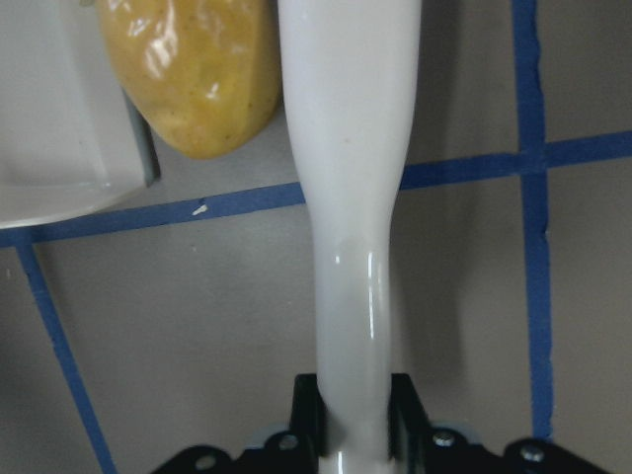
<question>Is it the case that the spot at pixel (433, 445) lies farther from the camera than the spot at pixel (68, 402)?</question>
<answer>nope</answer>
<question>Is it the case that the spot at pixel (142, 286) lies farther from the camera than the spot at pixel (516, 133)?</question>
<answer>yep</answer>
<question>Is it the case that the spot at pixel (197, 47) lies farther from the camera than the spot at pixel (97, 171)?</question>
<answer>nope</answer>
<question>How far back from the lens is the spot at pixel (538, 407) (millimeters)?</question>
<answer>about 215 millimetres</answer>
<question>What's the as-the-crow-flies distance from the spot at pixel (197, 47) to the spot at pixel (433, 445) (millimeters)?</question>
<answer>about 132 millimetres</answer>
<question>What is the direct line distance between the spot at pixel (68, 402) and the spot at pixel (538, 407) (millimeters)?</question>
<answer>about 248 millimetres</answer>
